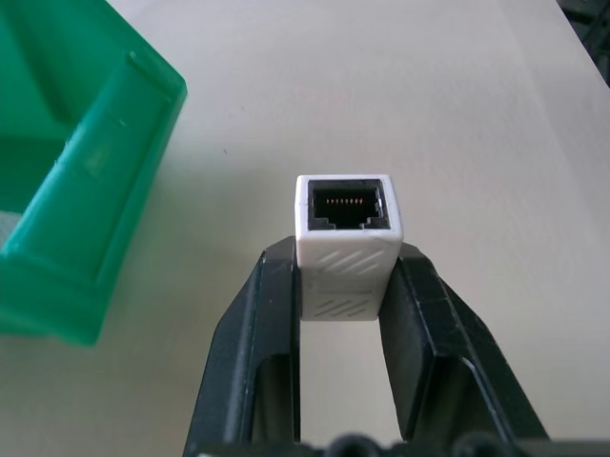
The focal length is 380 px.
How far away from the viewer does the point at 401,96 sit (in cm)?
22.4

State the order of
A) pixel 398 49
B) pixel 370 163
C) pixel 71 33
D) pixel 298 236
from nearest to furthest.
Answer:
pixel 298 236
pixel 71 33
pixel 370 163
pixel 398 49

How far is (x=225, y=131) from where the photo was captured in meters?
0.189

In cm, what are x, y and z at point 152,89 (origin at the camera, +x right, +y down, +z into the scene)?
(-6.0, -5.5, 14.6)

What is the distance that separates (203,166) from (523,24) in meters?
0.306

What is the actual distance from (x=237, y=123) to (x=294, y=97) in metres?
0.041

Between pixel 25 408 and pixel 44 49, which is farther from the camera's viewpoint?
pixel 44 49

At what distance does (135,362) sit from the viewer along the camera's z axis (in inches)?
4.48

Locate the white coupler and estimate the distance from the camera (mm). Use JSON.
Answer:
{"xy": [345, 244], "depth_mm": 73}

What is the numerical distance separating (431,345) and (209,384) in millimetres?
36

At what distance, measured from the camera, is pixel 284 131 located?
193 millimetres

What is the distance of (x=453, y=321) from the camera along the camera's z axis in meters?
0.065

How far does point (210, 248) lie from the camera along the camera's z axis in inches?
5.61

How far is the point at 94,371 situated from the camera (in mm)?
111

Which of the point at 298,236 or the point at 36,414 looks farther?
the point at 36,414

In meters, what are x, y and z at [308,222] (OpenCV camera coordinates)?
(0.001, -0.002, 0.074)

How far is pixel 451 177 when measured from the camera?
7.12 inches

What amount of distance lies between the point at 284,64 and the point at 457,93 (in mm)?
109
